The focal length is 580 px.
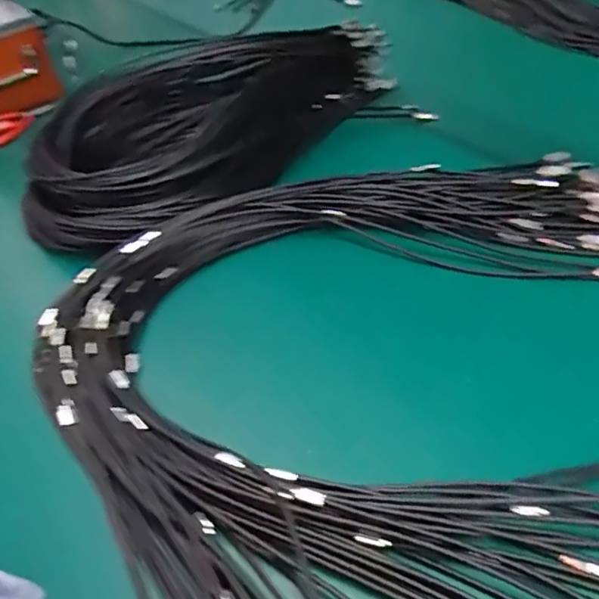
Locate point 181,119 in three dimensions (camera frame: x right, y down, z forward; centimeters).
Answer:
(-14.2, -21.7, 70.1)

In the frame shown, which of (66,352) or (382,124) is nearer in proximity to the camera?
(66,352)

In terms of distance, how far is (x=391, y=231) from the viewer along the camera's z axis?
545 mm

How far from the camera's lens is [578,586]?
0.315 meters

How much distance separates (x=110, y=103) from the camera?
2.081 feet

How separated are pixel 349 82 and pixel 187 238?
0.360 m

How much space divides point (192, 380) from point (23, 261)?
51.2cm

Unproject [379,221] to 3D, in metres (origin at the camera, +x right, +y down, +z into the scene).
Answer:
(0.075, -0.073, 0.546)

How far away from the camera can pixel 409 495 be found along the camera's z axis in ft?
1.148

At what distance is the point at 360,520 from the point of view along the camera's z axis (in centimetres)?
33.9

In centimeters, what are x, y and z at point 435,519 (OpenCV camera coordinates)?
(7.9, 12.8, 34.0)

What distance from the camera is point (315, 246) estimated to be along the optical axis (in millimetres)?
544

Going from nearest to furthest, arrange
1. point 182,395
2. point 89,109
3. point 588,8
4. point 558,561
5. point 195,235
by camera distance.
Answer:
point 558,561
point 182,395
point 195,235
point 89,109
point 588,8

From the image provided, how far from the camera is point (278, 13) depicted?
103.9 cm

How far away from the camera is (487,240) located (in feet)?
1.713

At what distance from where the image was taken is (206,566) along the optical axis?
0.328m

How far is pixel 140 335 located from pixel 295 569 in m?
0.235

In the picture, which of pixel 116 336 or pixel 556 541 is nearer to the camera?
pixel 556 541

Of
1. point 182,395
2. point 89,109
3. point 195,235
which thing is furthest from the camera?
point 89,109

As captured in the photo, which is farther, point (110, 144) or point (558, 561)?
point (110, 144)

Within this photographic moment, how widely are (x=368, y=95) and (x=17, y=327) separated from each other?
2.567 feet

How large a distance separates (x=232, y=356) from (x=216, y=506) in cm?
17.7

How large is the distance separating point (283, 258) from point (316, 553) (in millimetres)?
279
